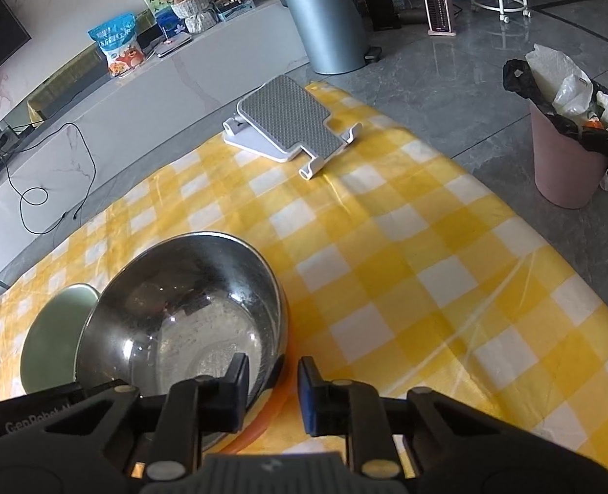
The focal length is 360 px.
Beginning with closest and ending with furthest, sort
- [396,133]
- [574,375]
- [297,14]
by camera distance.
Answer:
[574,375], [396,133], [297,14]

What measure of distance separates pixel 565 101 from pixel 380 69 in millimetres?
788

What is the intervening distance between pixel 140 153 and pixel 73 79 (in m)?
0.48

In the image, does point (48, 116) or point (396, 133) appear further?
point (48, 116)

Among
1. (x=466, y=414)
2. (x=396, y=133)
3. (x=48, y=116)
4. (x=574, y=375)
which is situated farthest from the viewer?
(x=48, y=116)

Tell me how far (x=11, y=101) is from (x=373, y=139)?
5.049 ft

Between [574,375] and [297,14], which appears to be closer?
[574,375]

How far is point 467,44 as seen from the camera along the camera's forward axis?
1.15m

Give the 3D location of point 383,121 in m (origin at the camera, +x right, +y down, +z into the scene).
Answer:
(0.073, -0.115, 0.316)

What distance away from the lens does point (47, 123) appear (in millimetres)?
1197

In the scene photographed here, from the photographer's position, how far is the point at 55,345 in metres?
0.23

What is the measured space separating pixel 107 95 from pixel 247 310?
4.163ft

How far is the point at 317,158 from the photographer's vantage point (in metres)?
0.28

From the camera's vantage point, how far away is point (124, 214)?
0.36 m

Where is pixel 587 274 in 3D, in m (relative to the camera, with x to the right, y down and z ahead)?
(0.540, 0.038, 0.540)

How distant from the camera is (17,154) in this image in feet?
3.71

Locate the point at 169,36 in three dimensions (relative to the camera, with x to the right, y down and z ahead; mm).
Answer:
(-506, -846, 1211)

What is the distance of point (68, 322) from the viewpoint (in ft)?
0.77

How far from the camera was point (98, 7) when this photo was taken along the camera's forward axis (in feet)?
3.34

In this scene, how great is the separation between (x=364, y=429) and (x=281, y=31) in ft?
4.69

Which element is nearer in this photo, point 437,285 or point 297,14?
point 437,285

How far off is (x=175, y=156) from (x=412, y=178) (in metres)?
1.10

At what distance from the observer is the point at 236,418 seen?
0.09 m
